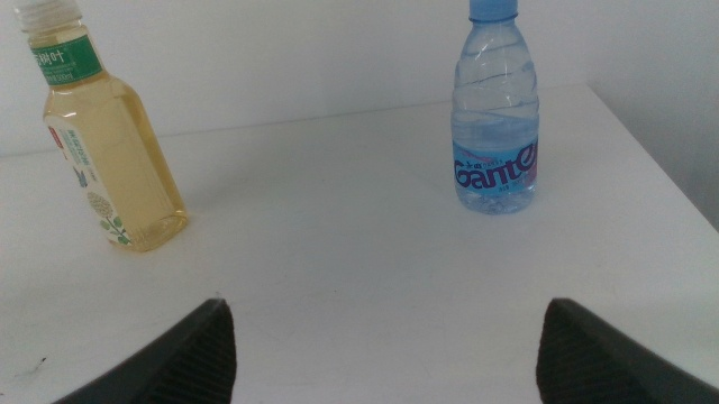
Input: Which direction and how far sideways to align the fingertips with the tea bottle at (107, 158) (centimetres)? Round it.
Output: Left 20 cm.
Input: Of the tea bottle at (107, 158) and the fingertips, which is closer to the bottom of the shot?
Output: The fingertips.
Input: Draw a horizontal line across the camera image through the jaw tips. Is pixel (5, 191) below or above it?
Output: Above.
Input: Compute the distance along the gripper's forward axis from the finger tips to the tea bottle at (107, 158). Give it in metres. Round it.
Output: 0.27 m.
